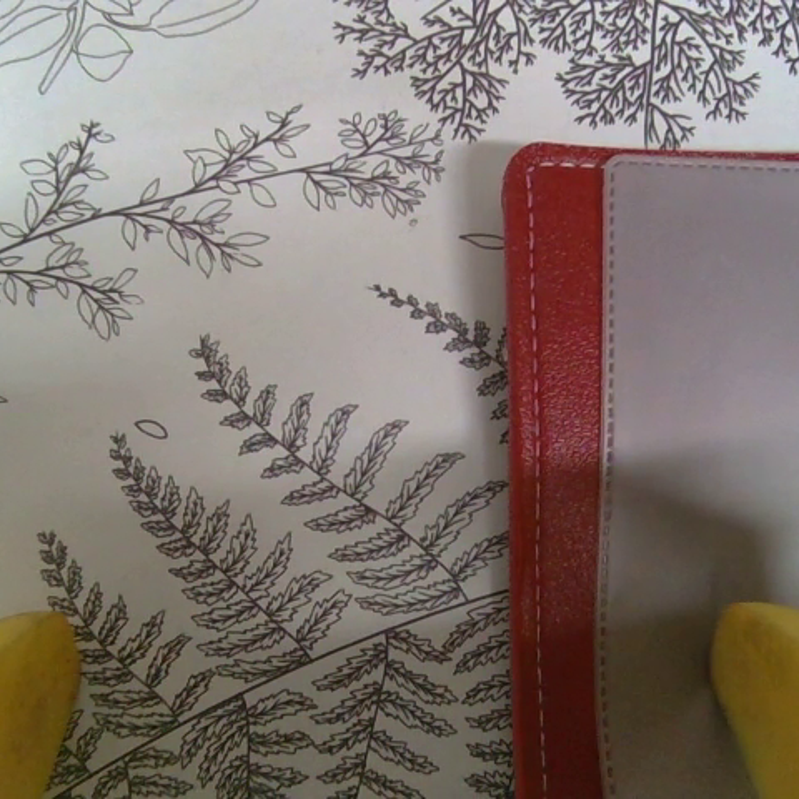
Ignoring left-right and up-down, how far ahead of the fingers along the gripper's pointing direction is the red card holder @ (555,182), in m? 0.026 m
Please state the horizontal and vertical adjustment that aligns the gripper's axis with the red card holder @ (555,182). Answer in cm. Right 2.2 cm; up 6.0 cm
